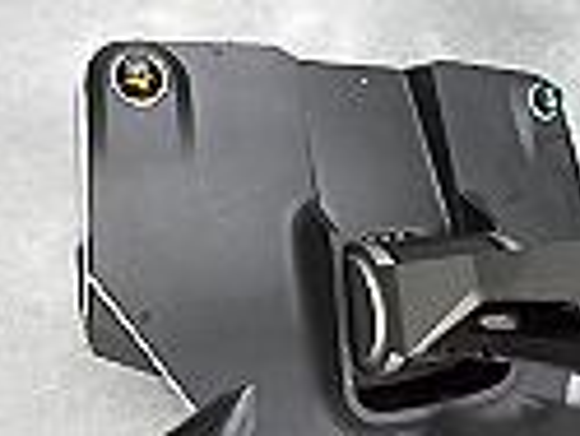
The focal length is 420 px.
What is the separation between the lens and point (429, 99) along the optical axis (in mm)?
563

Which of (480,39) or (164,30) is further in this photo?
(480,39)

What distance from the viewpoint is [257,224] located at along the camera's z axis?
17.04 inches

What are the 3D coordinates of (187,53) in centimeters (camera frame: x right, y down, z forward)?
(-10.9, -17.7, 45.9)

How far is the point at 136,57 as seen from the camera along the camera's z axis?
422 millimetres

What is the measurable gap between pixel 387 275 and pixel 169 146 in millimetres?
251

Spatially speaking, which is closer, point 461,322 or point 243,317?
point 461,322

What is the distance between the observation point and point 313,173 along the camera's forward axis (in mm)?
465

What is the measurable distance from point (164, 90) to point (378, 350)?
327 mm

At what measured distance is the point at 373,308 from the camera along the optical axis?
35.9 centimetres

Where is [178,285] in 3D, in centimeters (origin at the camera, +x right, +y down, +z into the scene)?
(-10.4, 6.4, 40.3)

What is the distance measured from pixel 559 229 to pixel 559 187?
6.2 cm

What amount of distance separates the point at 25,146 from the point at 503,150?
70.4 centimetres

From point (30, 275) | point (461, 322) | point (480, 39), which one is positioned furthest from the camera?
point (480, 39)

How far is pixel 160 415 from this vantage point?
68.3 cm

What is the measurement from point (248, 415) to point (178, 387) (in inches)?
12.24

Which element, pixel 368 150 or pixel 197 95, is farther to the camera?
pixel 368 150

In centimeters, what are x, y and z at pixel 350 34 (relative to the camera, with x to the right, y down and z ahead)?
(12.4, -37.6, 85.6)

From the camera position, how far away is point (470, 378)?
459 millimetres

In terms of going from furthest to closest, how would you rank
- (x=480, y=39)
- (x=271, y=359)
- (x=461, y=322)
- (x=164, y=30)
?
(x=480, y=39) > (x=164, y=30) > (x=271, y=359) > (x=461, y=322)

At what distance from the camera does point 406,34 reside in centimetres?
89.6

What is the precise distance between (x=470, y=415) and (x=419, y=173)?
291 millimetres

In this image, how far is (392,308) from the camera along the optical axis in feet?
1.140
